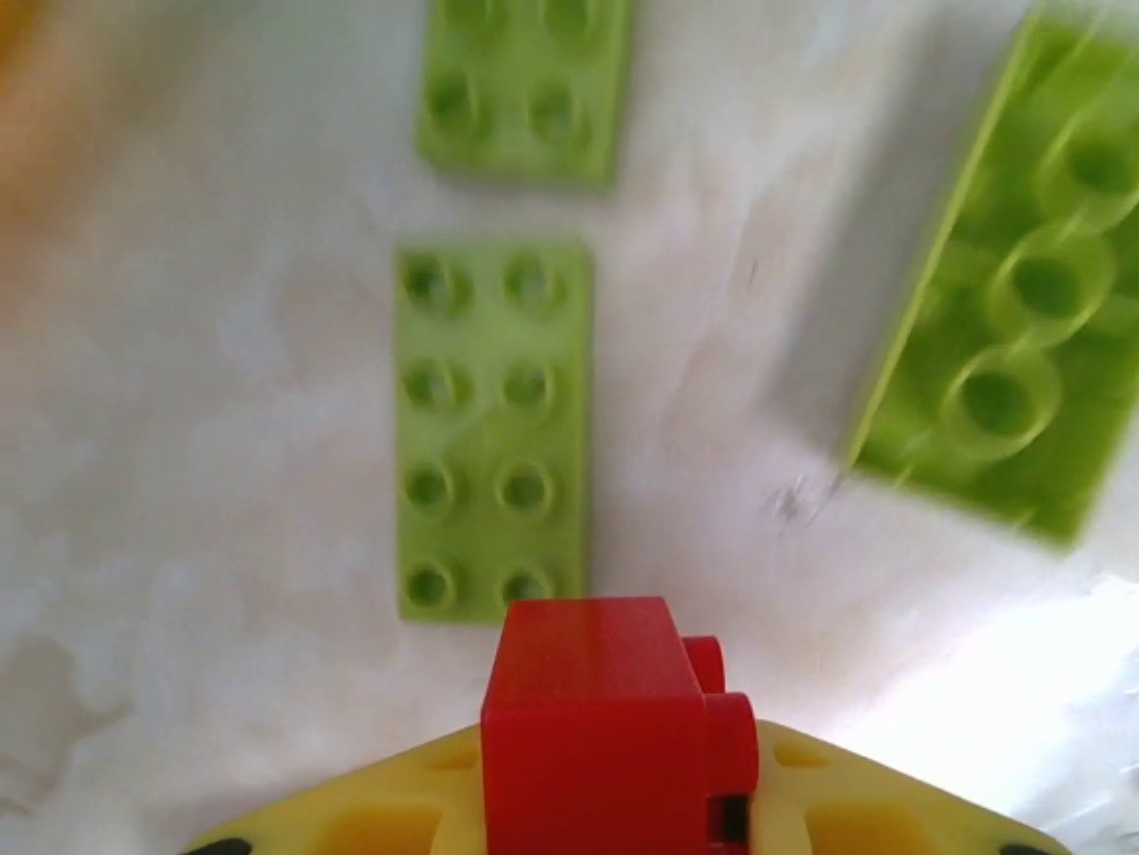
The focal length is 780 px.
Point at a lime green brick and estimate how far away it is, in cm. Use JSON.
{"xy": [493, 320], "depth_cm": 12.5}
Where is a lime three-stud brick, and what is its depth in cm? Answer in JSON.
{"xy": [523, 73], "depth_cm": 11.8}
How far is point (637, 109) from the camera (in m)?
0.126
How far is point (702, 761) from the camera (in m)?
0.064
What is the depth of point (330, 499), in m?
0.141
